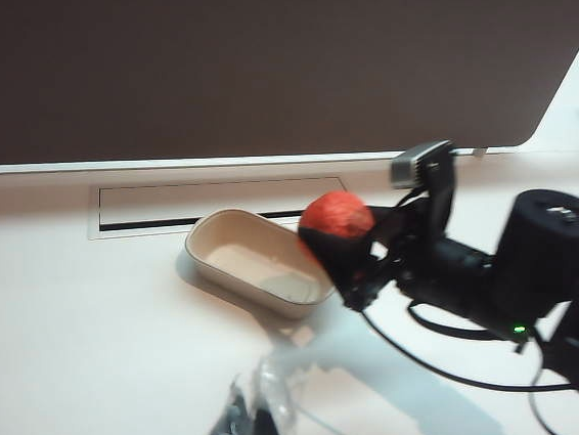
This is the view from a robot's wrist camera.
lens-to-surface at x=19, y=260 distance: 21.8 inches.
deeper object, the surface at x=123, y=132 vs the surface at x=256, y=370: The surface at x=123, y=132.
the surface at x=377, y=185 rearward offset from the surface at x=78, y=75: 7.5 inches.
